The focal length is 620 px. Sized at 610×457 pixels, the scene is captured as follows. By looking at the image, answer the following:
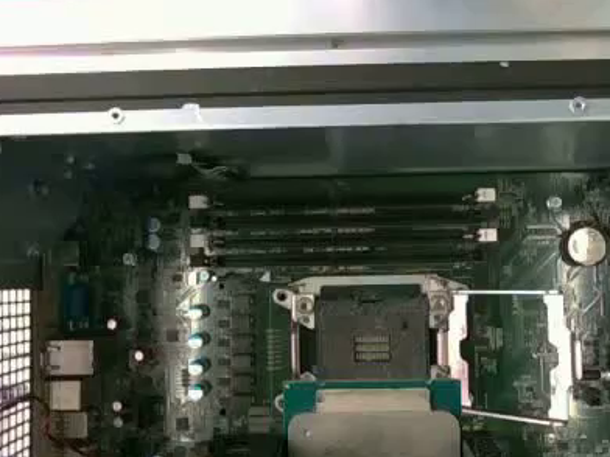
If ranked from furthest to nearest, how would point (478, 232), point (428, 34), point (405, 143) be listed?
point (428, 34) → point (478, 232) → point (405, 143)

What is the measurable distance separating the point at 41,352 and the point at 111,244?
0.065m

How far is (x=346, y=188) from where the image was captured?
0.330 metres

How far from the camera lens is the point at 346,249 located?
0.327 meters

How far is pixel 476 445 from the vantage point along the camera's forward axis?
0.149m

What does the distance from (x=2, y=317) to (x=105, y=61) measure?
16.8cm

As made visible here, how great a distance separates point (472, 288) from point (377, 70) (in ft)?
0.569

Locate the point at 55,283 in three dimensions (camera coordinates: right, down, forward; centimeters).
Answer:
(-12.7, 2.8, 32.1)

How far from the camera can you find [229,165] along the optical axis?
0.323 metres

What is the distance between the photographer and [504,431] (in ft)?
1.038

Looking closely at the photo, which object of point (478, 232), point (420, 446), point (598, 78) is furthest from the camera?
point (478, 232)

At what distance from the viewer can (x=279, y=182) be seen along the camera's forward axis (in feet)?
1.095

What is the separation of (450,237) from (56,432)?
0.732 feet

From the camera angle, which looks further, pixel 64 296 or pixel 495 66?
pixel 64 296

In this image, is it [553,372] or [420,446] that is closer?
[420,446]

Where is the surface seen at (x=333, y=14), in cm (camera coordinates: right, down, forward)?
(1.7, -12.7, 36.4)

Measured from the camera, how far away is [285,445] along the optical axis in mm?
153

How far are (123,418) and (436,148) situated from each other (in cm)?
21.1

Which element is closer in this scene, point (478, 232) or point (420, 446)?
point (420, 446)

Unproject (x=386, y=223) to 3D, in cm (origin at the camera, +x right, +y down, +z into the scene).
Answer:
(4.4, -0.3, 32.7)

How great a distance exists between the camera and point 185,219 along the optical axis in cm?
33.5

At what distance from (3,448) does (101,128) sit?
0.167m

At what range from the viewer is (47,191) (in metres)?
0.263
